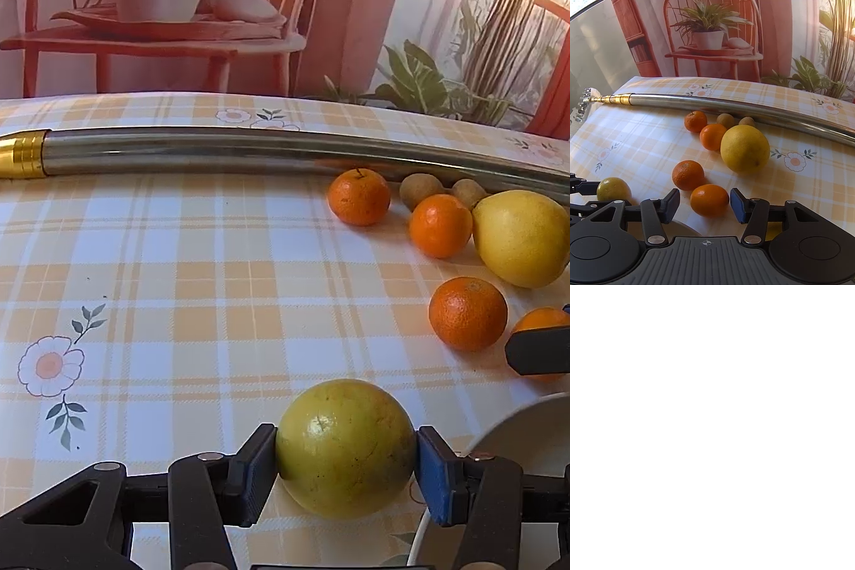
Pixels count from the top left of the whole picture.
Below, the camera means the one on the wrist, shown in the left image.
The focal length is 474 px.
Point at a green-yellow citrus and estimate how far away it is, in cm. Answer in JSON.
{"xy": [345, 456], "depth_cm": 12.6}
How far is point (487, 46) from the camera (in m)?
0.604
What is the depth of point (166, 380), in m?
0.181
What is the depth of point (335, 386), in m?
0.140
